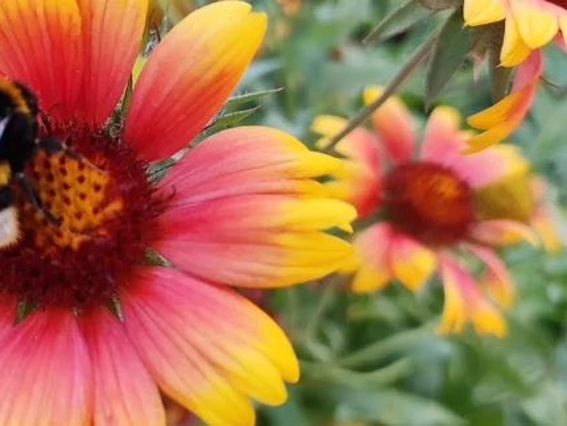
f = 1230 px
Give your best guess for how wide the flower center disc at 83,226 is. (in centimetres) Probably around 2.1 centimeters.
The large pink and yellow flower at 426,210 — depth? (in centimetres) Looks like 19.4 centimeters.
